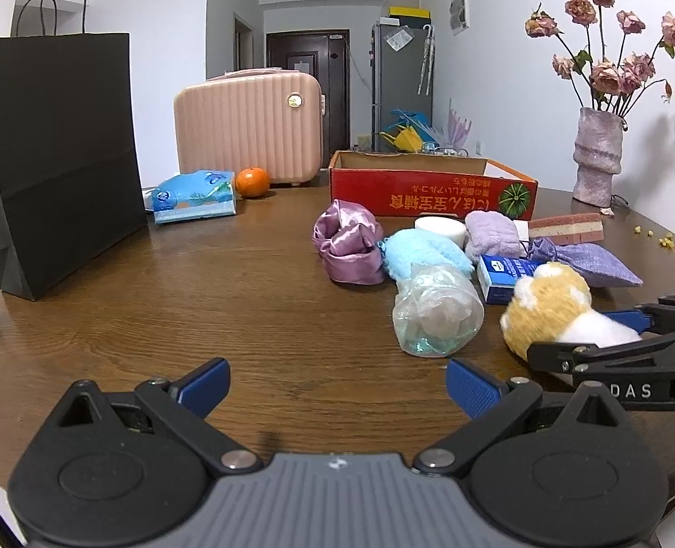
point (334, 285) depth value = 31 cm
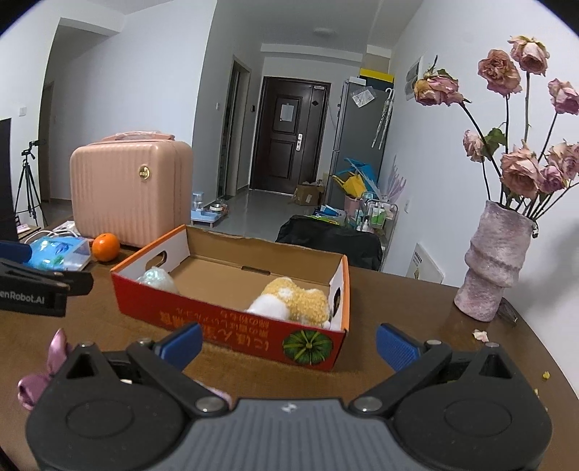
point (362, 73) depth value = 245 cm
